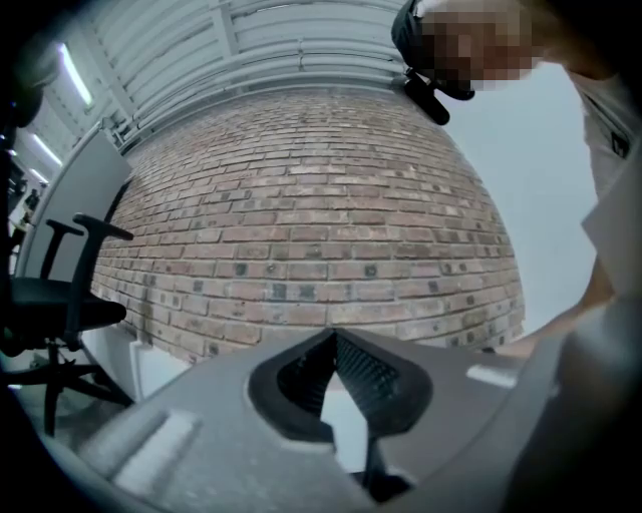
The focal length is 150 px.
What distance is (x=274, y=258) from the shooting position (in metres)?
0.413

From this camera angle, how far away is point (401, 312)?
36.7cm

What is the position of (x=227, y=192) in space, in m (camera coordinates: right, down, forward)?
(-0.382, -0.239, 0.497)

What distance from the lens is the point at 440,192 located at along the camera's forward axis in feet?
1.696

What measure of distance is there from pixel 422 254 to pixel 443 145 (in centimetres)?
82.5

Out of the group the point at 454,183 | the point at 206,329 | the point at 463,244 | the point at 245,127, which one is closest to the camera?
the point at 206,329

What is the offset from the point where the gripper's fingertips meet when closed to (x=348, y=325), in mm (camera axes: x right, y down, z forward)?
(47, 123, 247)

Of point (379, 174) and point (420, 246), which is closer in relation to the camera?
point (420, 246)

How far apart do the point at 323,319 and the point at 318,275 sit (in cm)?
11.5

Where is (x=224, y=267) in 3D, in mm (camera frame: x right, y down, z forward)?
(-305, 36, 400)

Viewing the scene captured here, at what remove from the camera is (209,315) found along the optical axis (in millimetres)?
352

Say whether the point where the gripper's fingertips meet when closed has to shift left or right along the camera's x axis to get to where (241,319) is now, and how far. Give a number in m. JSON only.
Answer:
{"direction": "left", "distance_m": 0.235}

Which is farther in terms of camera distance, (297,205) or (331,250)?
(297,205)

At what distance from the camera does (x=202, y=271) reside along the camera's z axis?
39.4 cm

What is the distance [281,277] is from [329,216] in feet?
0.754

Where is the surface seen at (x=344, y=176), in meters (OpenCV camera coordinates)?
(0.066, -0.290, 0.521)

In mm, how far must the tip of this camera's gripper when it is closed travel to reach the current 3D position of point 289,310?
290

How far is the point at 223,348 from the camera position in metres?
0.324

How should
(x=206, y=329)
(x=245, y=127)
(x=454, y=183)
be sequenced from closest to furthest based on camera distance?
(x=206, y=329)
(x=454, y=183)
(x=245, y=127)

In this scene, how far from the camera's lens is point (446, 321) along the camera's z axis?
35.5 centimetres

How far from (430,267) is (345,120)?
2.861ft

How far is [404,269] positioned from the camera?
408mm

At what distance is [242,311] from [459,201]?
0.897 meters

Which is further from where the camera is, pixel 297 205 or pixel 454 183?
pixel 454 183

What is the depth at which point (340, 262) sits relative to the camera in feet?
1.350

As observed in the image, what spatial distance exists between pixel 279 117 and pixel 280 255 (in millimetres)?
896

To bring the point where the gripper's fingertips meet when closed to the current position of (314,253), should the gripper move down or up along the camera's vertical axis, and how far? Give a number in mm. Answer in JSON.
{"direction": "up", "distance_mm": 56}
